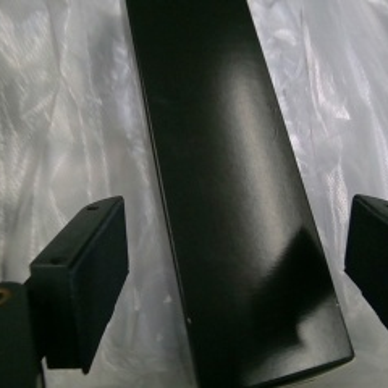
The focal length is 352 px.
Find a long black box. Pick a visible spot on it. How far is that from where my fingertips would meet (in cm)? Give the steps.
Where the fingertips would meet: pixel (235, 221), depth ≈ 11.2 cm
Long black box: pixel (230, 186), depth ≈ 11.6 cm
Forward = object depth − fingertip depth = 11.6 − 11.2 = 0.4 cm
Right of the fingertips ≈ -0.1 cm
Down from the fingertips ≈ -1.1 cm
Total distance = √(forward² + right² + down²) = √(0.4² + (-0.1)² + (-1.1)²) = 1.2 cm
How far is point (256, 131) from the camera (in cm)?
12.4
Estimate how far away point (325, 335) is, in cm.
10.7
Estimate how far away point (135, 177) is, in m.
0.155
